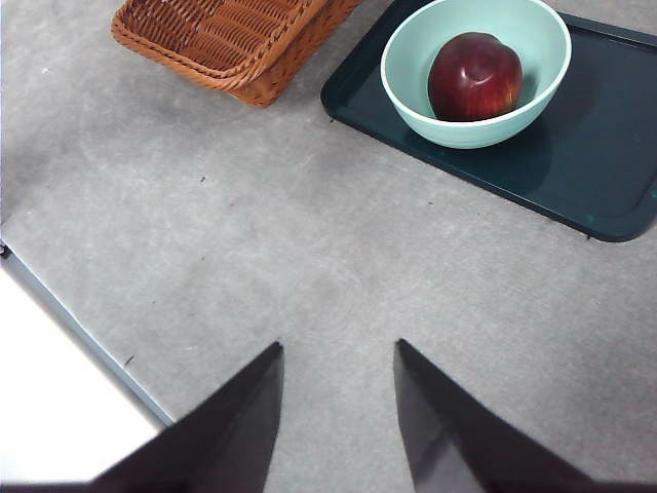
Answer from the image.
Input: Where does the plum at (474,76) sit, left or right, with respect to the gripper?
Output: Right.
Input: Where does the bowl at (403,72) sit, left or right, with respect to the gripper?
Output: Right.
Input: Robot, how far up or down in your own frame do you need to shift to line up with the plum at (474,76)?
Output: Up 6.5 cm.
Input: Along the line the hand is pointing, how far ahead of the fingertips does the plum at (474,76) lie?
Output: About 21.5 cm.
Input: I need the approach-axis distance from the fingertips to the bowl at (403,72).
Output: About 25.8 cm.
